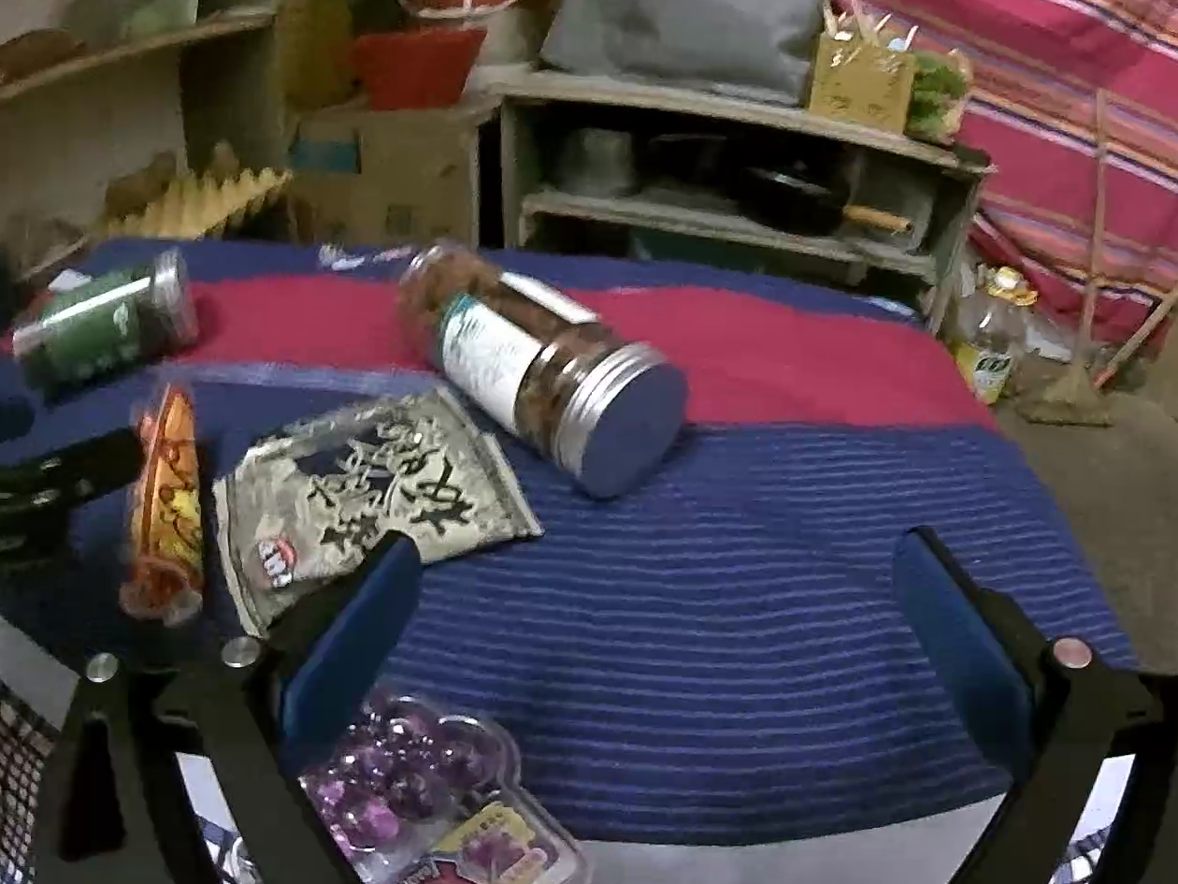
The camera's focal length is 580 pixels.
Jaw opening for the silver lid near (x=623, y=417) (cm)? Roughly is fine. 5 cm
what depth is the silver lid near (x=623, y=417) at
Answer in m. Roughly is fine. 0.20 m
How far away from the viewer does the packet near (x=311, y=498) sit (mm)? 179 mm
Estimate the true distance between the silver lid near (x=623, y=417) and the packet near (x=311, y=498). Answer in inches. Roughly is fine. 5 in
